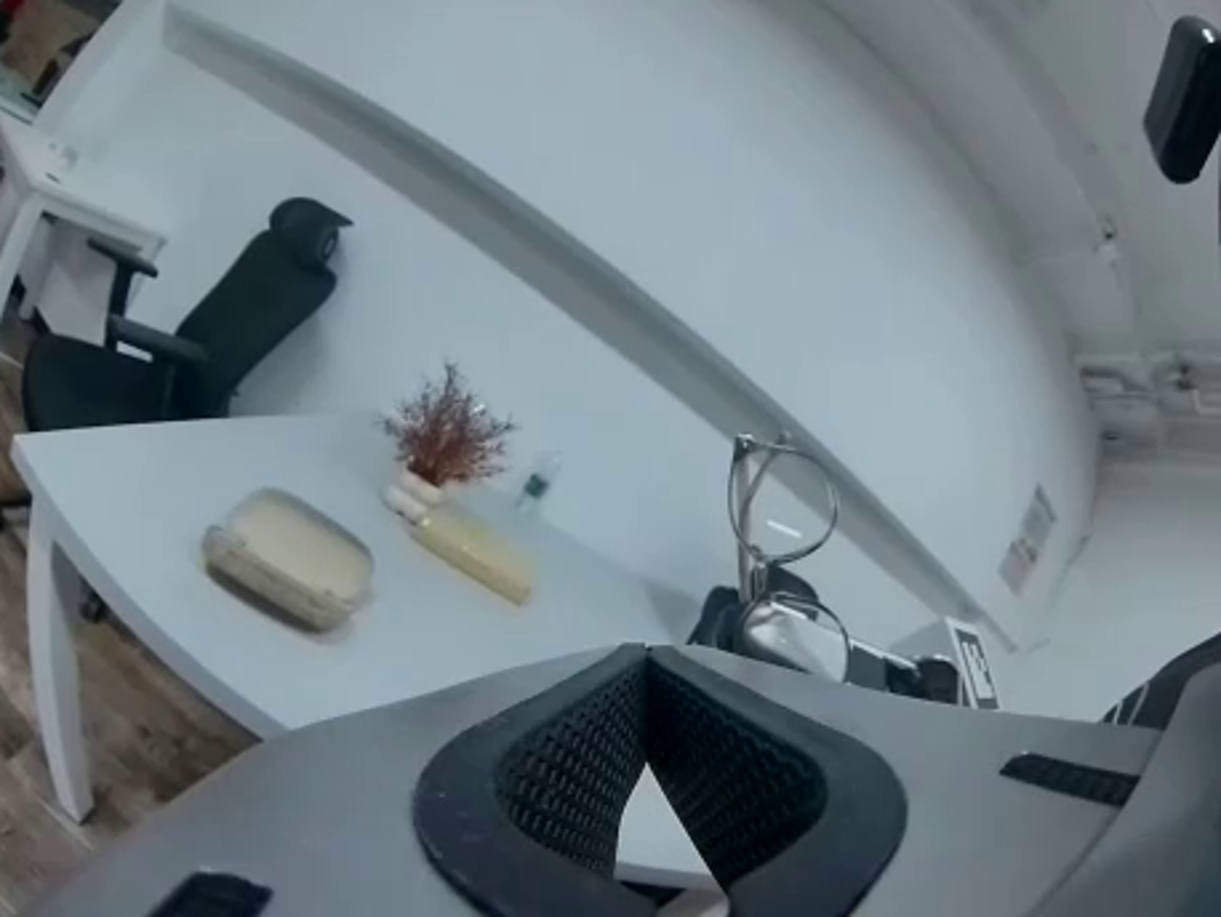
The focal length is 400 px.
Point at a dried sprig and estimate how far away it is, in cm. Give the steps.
Location: (446, 422)
Edge pixels: (410, 398), (490, 478)
Size in pixels = √((490 − 410)² + (478 − 398)²) = 113 px
Actual size ≈ 19.8 cm
Distance from the camera = focal length × actual size / size in pixels = 400 × 19.8 / 113 = 70.1 cm
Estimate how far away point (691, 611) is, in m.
1.352
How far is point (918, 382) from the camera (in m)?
1.337
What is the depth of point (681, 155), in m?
1.048
